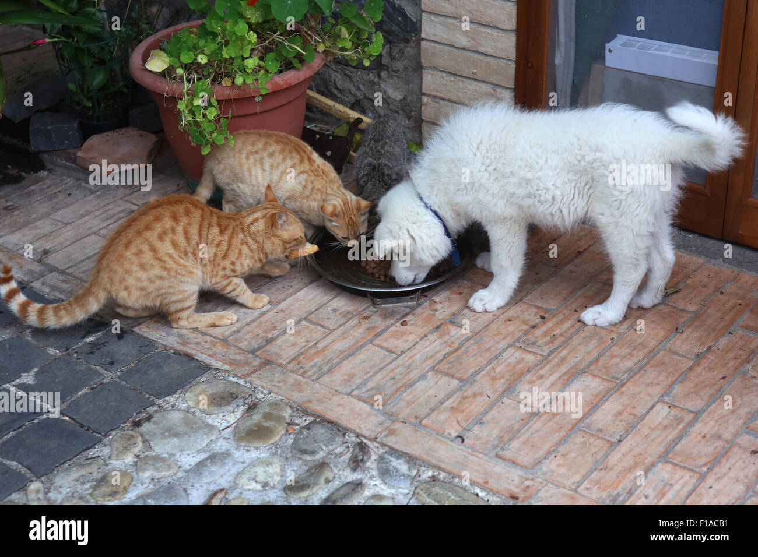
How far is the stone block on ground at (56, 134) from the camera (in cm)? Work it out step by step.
Edges: (28, 131), (82, 131)
Real span ≈ 38.2 cm
Span in pixels = 82 - 28 = 54 px
Focal length ≈ 750 px
Distance = focal length × real span / span in pixels = 750 × 38.2 / 54 = 530.6 cm
